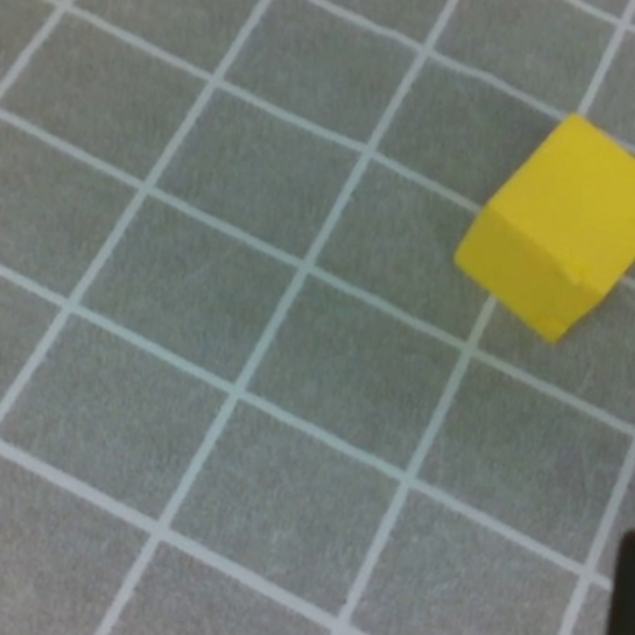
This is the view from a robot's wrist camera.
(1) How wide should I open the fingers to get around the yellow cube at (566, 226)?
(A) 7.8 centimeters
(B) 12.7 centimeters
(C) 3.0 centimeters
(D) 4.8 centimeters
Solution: D
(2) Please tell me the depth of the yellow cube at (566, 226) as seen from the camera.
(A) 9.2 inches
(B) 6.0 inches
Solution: A
